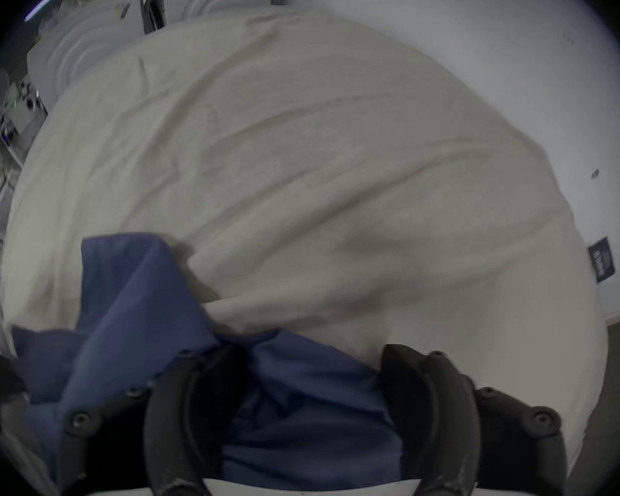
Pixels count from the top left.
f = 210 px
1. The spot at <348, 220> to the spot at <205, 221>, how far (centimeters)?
Best guess: 7.8 centimeters.
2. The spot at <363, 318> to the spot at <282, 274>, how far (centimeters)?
Best guess: 4.5 centimeters.
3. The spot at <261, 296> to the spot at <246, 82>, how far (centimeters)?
Best guess: 19.1 centimeters.
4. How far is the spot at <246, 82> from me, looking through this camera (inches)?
Approximately 5.9 inches.
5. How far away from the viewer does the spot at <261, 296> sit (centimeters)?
Depth: 9.5 centimeters.
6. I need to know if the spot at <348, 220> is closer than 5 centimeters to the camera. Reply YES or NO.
NO.
